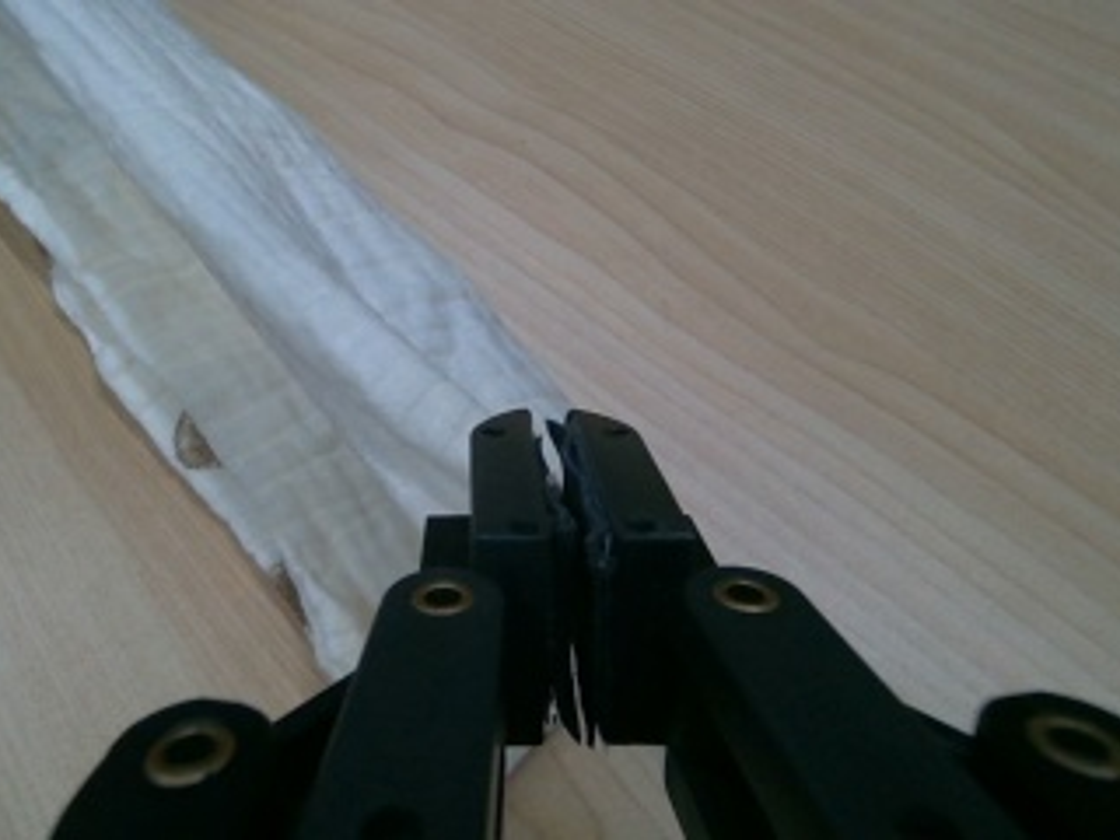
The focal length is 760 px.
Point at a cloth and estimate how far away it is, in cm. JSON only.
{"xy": [292, 428], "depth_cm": 17.9}
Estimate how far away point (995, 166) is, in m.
0.226
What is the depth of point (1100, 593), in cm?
15.6
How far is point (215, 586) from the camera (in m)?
0.159
